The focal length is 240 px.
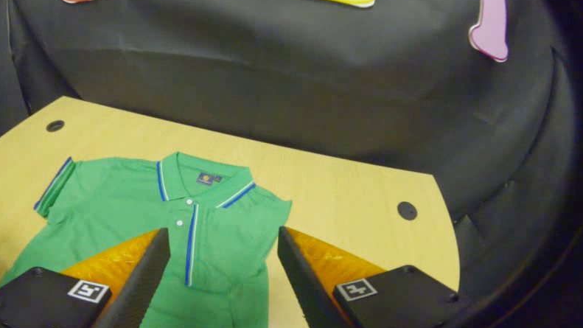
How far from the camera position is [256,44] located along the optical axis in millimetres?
378

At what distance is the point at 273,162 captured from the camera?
1.591ft

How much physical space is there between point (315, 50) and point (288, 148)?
24.6 cm

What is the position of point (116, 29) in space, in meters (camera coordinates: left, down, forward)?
(0.358, -0.327, 0.329)

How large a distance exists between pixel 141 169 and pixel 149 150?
65 mm

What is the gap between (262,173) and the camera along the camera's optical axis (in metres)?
0.452

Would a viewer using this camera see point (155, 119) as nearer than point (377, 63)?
No

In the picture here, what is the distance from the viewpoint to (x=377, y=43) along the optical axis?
1.188ft

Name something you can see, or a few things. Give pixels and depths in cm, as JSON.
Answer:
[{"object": "green shirt", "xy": [131, 206], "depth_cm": 29.9}, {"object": "wooden table", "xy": [337, 183], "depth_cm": 47.9}]

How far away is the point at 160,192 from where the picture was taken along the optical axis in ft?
1.121

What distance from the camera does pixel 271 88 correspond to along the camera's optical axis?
441 mm

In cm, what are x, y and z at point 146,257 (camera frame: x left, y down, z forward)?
(6.9, 5.9, 9.9)

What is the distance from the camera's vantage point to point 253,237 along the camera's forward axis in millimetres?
330

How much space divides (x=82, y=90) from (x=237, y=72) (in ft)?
1.521

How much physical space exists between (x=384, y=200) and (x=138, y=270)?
464 millimetres

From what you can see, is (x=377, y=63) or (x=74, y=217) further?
(x=377, y=63)

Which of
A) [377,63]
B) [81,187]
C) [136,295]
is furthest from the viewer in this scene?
[377,63]

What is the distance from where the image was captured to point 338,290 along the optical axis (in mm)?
83
